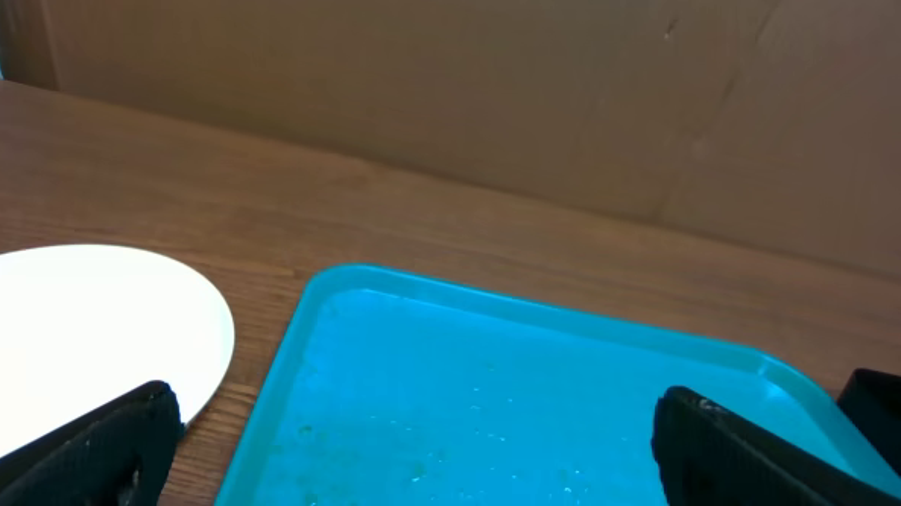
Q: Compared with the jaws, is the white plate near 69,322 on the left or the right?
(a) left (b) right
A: a
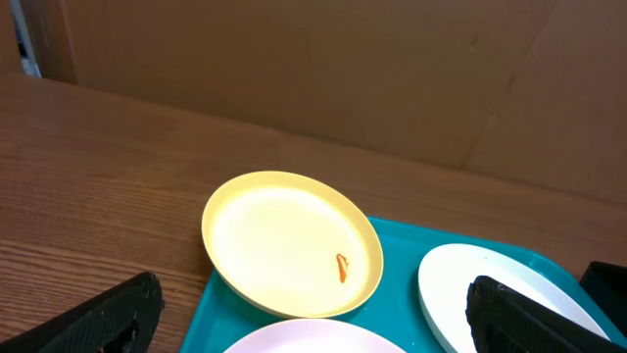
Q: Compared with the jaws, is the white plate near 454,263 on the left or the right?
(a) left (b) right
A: b
